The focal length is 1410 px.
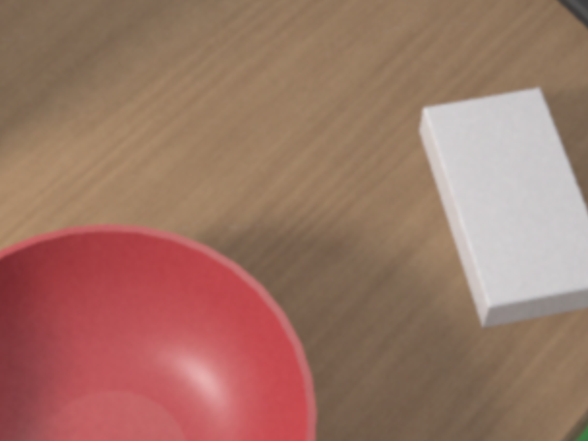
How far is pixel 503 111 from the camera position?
2.052ft

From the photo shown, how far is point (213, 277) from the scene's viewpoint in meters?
0.56

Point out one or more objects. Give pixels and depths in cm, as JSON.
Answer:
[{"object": "box", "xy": [515, 207], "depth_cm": 60.1}, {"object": "bowl", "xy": [95, 430], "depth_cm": 56.4}]

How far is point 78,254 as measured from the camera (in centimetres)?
56.0

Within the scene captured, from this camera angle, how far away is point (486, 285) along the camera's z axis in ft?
1.91

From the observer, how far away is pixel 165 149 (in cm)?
63.6

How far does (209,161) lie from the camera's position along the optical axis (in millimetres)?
633

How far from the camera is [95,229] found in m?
0.55
